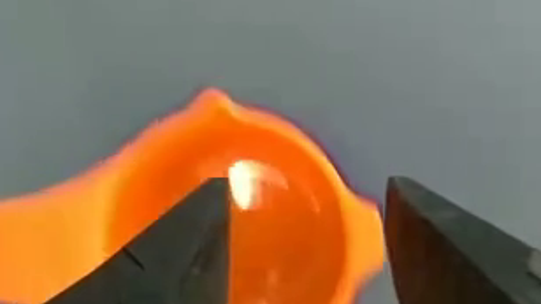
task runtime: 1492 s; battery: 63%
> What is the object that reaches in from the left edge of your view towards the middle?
It looks like an orange scoop or measuring cup with a handle, though the picture is blurry.
> Which object has the greater depth, the point at (529, 104) or the orange cup at (253, 236)? Answer in a sentence.
Given the point at (529, 104) and the orange cup at (253, 236), the farther one from the lens is the point at (529, 104).
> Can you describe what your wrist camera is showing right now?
I see a shiny, rounded orange object, like a scoop or measuring cup, with its handle running off to the left. It is against a plain grey background, and my two dark gripper jaws are at the bottom of the view. The image is quite blurry.
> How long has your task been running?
My task has been running for 1492 seconds.
> From this vantage point, how far off is the point at (137, 50)? A rough figure will do. Answer in a sentence.
Relative to the camera, the point at (137, 50) sits at a depth of 25 cm.
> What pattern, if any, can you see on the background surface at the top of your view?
None, it looks plain
